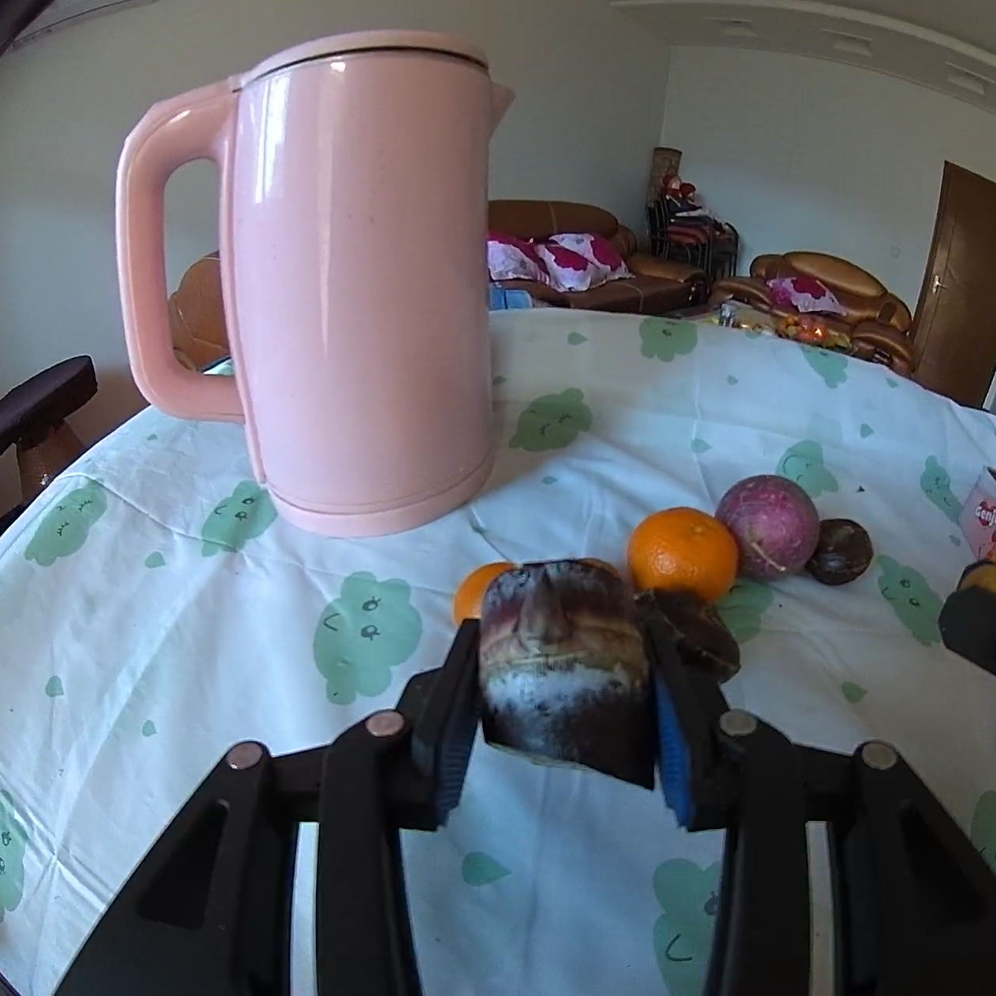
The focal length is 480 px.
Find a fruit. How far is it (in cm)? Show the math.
Pixel: (678, 549)
Edge pixels: (628, 542), (737, 561)
Apparent span = √((737 − 628)² + (561 − 542)²) = 111 px
True span ≈ 4.6 cm
Distance = focal length × true span / apparent span = 480 × 4.6 / 111 = 19.9 cm
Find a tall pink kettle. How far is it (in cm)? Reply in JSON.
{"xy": [349, 147], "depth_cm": 12.7}
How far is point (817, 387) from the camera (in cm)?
32.5
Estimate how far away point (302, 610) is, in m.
0.179
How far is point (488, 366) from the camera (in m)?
0.247
